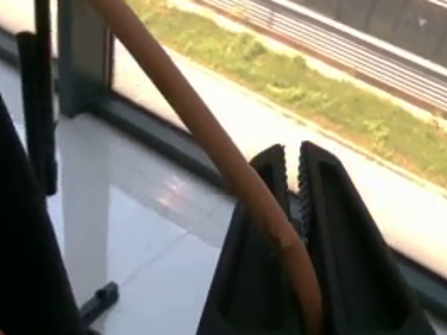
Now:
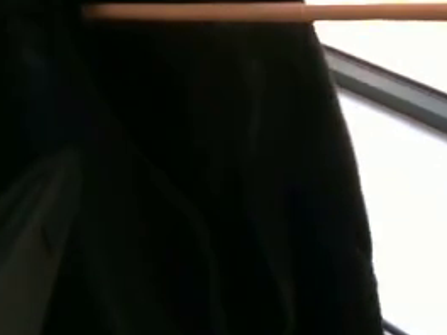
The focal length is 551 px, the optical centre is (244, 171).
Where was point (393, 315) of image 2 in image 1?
out of view
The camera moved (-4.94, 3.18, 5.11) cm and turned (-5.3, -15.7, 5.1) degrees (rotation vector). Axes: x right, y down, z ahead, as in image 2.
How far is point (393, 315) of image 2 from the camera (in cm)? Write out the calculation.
Match in image 1: out of view, so can't triangulate
Estimated depth ≈ 91.8 cm
